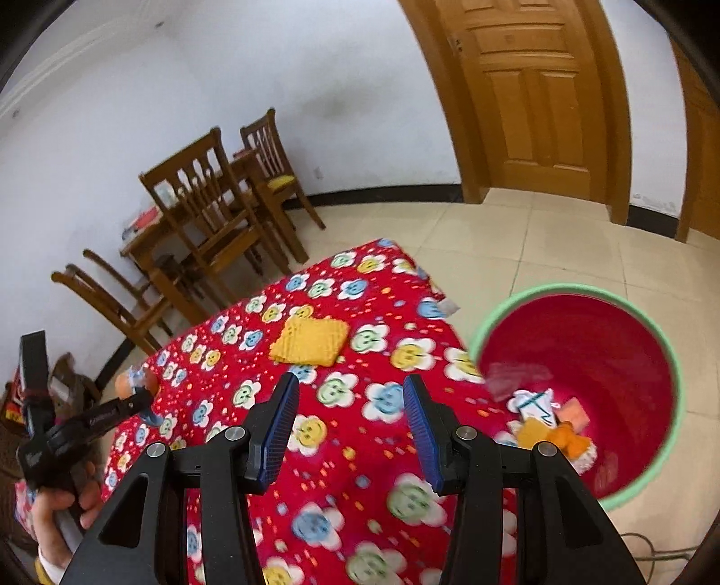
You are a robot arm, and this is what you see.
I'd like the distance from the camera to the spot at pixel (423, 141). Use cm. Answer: ~132.5 centimeters
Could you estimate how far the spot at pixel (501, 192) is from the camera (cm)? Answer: ~141.2 centimeters
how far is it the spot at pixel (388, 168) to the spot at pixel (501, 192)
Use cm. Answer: ~72.9 centimeters
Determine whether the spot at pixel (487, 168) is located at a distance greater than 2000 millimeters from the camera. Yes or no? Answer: no
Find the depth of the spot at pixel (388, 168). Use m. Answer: ~1.615 meters
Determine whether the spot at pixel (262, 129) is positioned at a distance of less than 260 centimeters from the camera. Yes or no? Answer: yes
